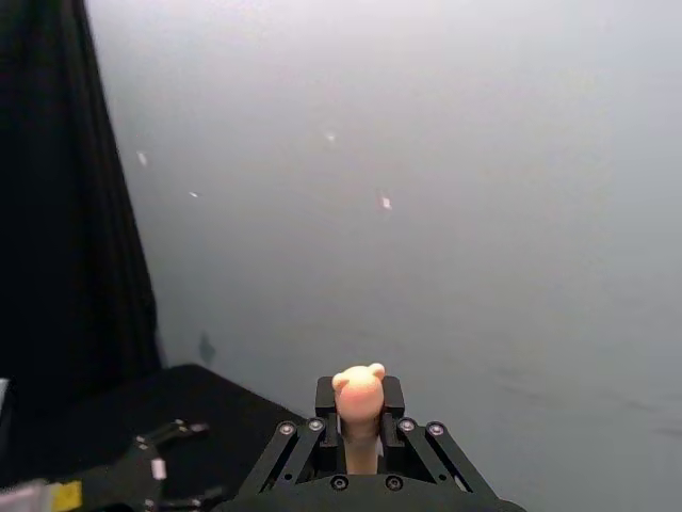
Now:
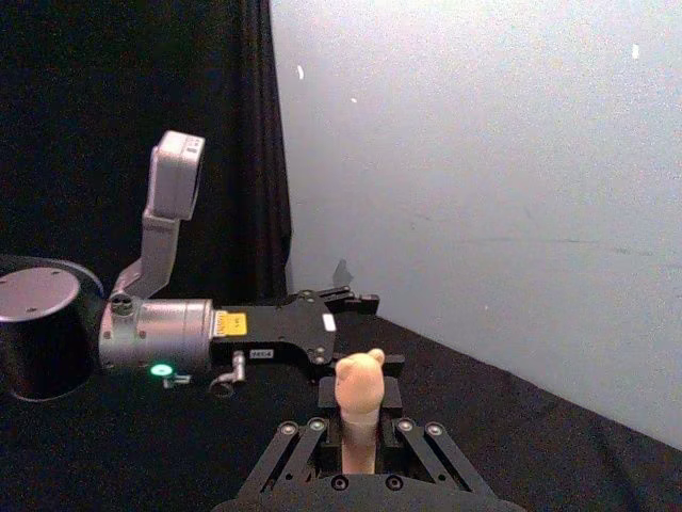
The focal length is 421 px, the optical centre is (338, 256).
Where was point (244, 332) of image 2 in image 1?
[77, 504]
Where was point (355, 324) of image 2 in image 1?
[218, 399]
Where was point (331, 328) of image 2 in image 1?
[160, 474]
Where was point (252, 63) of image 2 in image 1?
[88, 144]
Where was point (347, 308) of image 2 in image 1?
[179, 443]
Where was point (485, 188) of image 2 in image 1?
[305, 286]
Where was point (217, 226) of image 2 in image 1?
[74, 309]
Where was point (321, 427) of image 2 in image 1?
on the gripper
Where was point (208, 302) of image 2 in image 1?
[37, 481]
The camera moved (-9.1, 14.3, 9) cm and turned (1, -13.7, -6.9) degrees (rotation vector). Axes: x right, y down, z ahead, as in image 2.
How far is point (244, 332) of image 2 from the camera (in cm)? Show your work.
Same point in image 1: (77, 504)
Lens distortion: small
With the camera's turn undone = (77, 504) rotated by (-1, 13.7, 6.9) degrees = (174, 461)
Shift in y = 461 − 332 = 129 px
Pixels from centre = 461 − 256 = 205 px
Depth = (focal length × move down − pixels from centre × move ahead) / shift = (421 × 14.3 − 205 × 9) / 129 = (6020.3 − 1845) / 129 = 4175.3 / 129 = 32.4 cm
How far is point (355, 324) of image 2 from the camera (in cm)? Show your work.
Same point in image 1: (218, 399)
Lens distortion: small
With the camera's turn undone = (218, 399) rotated by (-1, 13.7, 6.9) degrees = (305, 392)
Shift in y = 392 − 324 = 68 px
Pixels from centre = 392 − 256 = 136 px
Depth = (focal length × move down − pixels from centre × move ahead) / shift = (421 × 14.3 − 136 × 9) / 68 = (6020.3 − 1224) / 68 = 4796.3 / 68 = 70.5 cm
